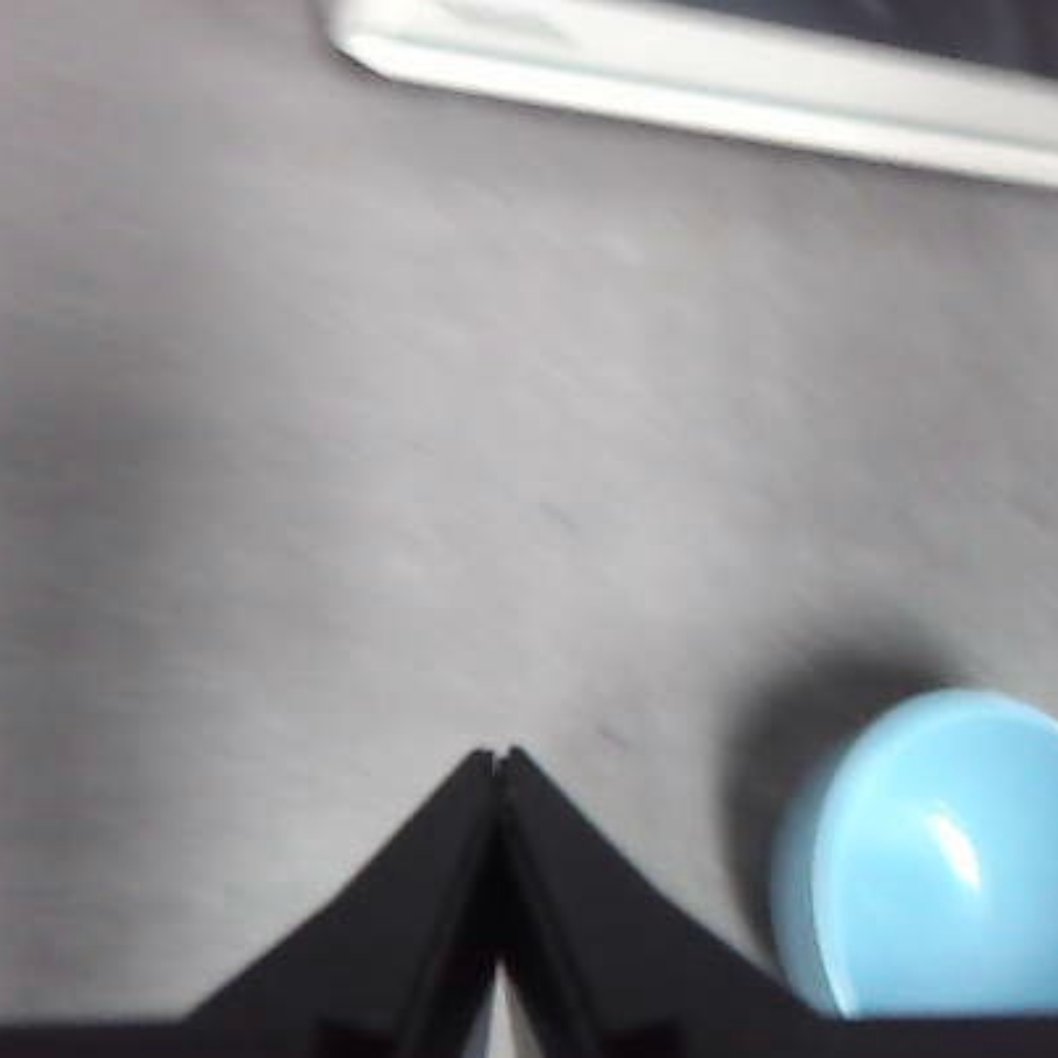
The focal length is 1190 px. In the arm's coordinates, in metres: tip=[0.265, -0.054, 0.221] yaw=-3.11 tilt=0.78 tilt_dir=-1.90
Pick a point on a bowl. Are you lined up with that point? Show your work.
Bowl: at (977, 869)
Going straight down, the gripper lands at: (233, 934)
Gap right in the picture ≈ 0.236 m
Gap up in the picture ≈ 0.023 m
Picture right, in the arm's axes = (cos(yaw), sin(yaw)) = (cos(-3.11), sin(-3.11)) = (-1.000, -0.032)
Picture up, in the arm's axes = (-sin(yaw), cos(yaw)) = (0.032, -1.000)
Move = gap right * picture right + gap up * picture up = 0.236 * (-1.000, -0.032) + 0.023 * (0.032, -1.000) = (-0.235, -0.031) m
Goal = tip + move = (0.265, -0.054) + (-0.235, -0.031) = (0.030, -0.085) m
Distance to move = sqrt((-0.235)^2 + (-0.031)^2) = 0.237 m
Lined up (within 0.02 m)? 0.237 >= 0.02, so no
